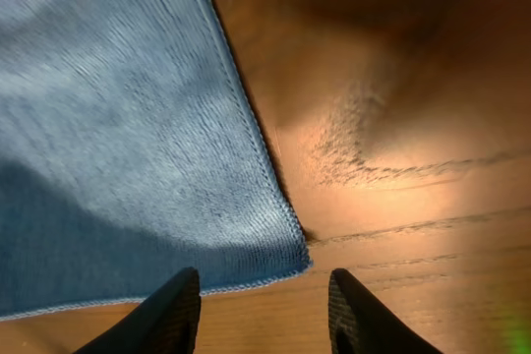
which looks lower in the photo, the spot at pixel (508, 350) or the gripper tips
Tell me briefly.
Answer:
The spot at pixel (508, 350) is lower in the photo.
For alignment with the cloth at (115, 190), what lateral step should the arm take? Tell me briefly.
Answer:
Probably 7.8cm left.
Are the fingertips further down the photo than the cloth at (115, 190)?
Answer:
Yes.
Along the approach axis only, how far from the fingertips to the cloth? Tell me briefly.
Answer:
I'd say 7.7cm.
